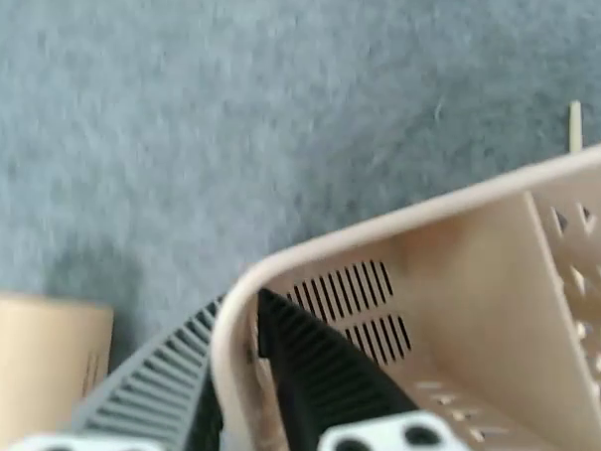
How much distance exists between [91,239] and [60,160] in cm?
4.8

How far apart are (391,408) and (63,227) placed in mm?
222

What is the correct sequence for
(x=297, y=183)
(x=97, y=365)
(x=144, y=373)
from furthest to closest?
(x=297, y=183)
(x=97, y=365)
(x=144, y=373)

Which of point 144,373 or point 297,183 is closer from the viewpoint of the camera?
point 144,373

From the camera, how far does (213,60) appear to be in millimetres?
252

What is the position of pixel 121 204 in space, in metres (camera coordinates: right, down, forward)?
(-0.098, -0.012, 0.245)

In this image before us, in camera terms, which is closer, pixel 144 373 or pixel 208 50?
pixel 144 373

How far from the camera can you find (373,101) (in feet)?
0.81

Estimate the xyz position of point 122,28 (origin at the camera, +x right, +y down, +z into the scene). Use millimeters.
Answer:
(-101, -112, 256)

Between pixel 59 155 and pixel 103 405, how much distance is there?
20.6 centimetres

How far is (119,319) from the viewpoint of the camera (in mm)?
239

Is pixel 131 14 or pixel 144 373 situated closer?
pixel 144 373

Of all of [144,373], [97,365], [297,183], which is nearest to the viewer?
[144,373]

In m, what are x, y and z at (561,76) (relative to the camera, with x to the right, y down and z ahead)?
(0.140, -0.080, 0.245)

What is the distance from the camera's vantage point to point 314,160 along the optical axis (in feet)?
0.80

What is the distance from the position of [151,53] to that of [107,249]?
4.43 inches

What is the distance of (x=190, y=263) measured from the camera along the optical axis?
0.788ft

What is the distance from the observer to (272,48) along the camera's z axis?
252mm

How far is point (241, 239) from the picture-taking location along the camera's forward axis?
241 millimetres

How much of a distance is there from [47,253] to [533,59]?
0.28 metres

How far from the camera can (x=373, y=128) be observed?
0.807 ft

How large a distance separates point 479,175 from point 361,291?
8.8cm

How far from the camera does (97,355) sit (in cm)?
20.8
